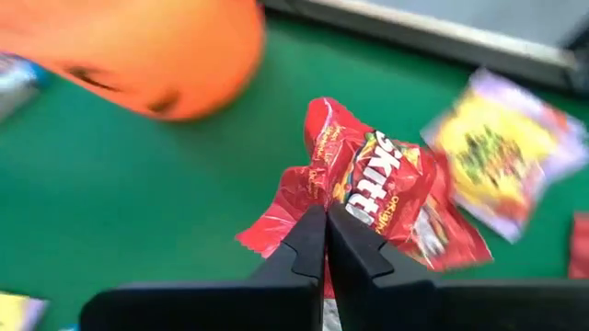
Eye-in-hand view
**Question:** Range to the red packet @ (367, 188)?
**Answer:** 132 millimetres.

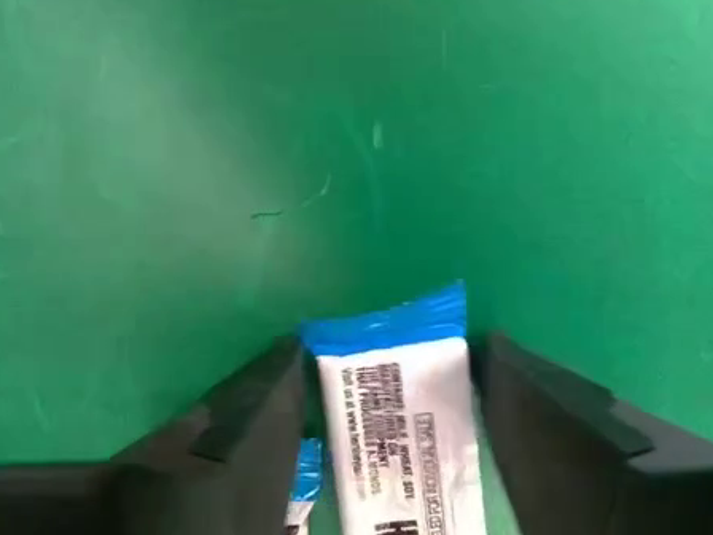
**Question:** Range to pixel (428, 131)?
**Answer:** 107 millimetres.

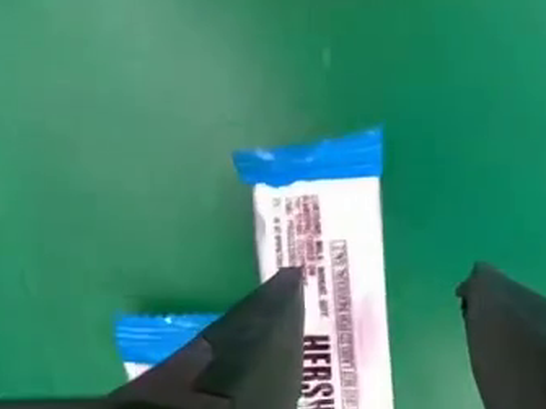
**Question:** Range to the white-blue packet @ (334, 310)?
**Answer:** 123 millimetres.

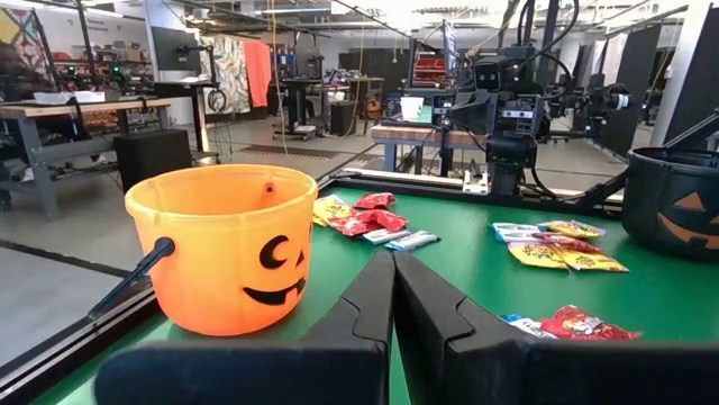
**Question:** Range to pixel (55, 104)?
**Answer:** 2577 millimetres.

